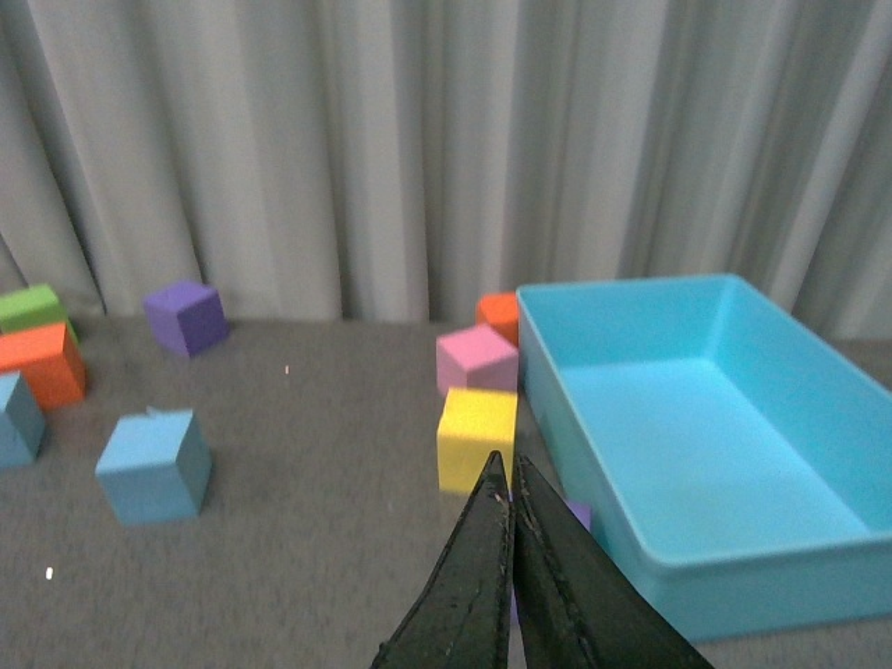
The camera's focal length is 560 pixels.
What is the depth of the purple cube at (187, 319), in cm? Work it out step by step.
Actual span ≈ 8.6 cm
Edges: (175, 283), (198, 352)
Span in the image = √((198 - 175)² + (352 - 283)²) = 73 px
Distance from the camera = focal length × actual span / span in the image = 560 × 8.6 / 73 = 66.0 cm
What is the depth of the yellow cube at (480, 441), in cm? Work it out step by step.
Actual span ≈ 5.6 cm
Edges: (438, 438), (513, 444)
Span in the image = √((513 - 438)² + (444 - 438)²) = 75 px
Distance from the camera = focal length × actual span / span in the image = 560 × 5.6 / 75 = 41.8 cm
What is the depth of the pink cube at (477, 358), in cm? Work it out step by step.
Actual span ≈ 7.8 cm
Edges: (436, 361), (517, 357)
Span in the image = √((517 - 436)² + (361 - 357)²) = 81 px
Distance from the camera = focal length × actual span / span in the image = 560 × 7.8 / 81 = 53.9 cm
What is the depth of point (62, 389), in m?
0.543
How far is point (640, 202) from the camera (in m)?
0.625
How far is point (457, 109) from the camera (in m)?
0.600
